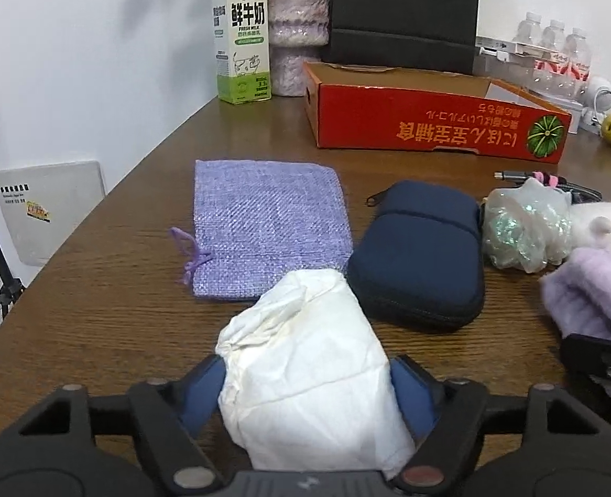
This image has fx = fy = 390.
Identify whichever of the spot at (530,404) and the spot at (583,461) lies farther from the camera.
the spot at (530,404)
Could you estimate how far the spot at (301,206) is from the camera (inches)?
approximately 9.5 in
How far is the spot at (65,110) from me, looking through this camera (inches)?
approximately 31.2 in
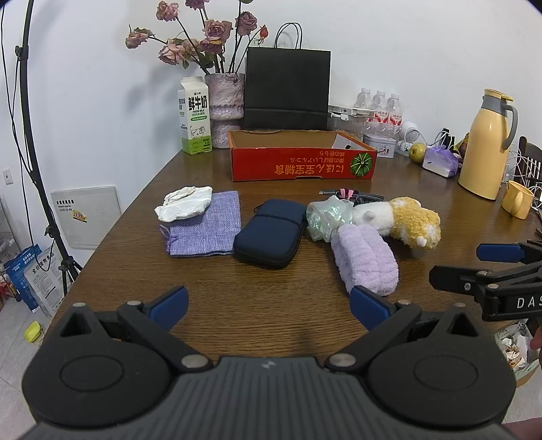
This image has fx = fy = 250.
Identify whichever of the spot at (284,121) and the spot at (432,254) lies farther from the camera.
the spot at (284,121)
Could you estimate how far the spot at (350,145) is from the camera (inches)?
approximately 25.4 in
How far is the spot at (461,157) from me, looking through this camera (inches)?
approximately 32.3 in
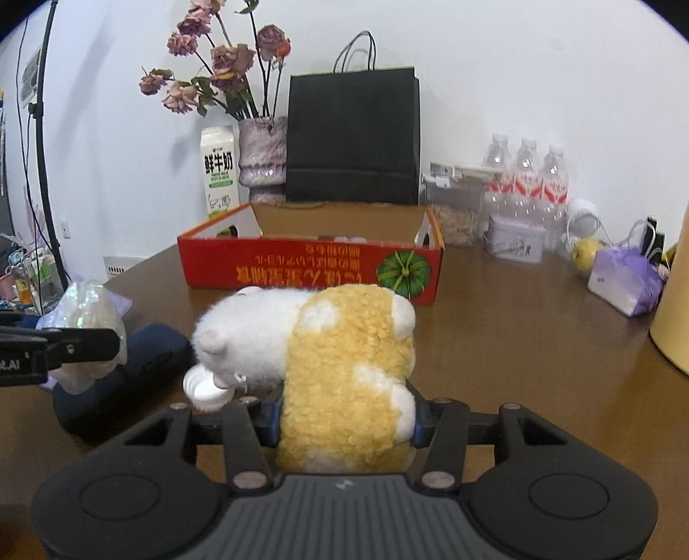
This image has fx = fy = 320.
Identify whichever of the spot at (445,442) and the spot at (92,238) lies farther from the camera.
the spot at (92,238)
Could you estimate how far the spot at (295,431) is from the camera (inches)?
approximately 3.9 in
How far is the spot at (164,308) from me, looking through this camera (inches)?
approximately 14.0 in
